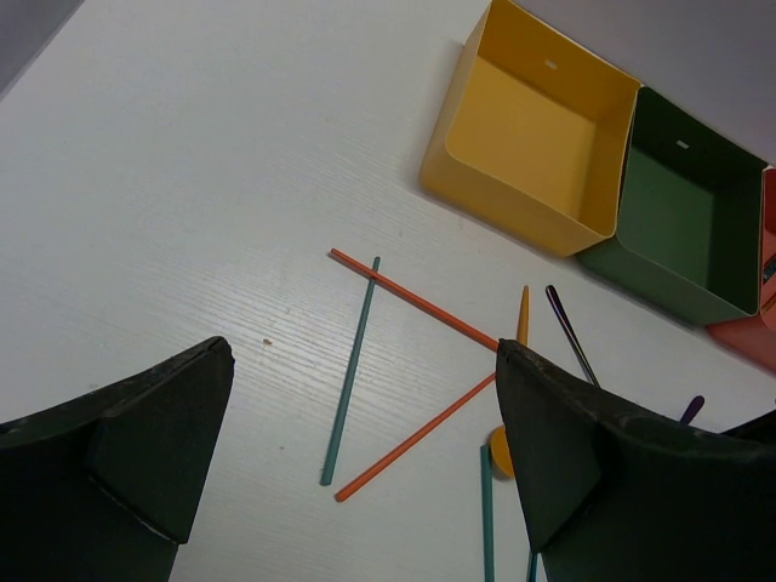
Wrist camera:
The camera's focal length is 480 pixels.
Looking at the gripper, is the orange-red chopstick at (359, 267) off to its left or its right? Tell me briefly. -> My answer: left.
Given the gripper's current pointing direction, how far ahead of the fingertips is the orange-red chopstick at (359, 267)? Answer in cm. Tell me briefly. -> The orange-red chopstick at (359, 267) is 19.0cm ahead.
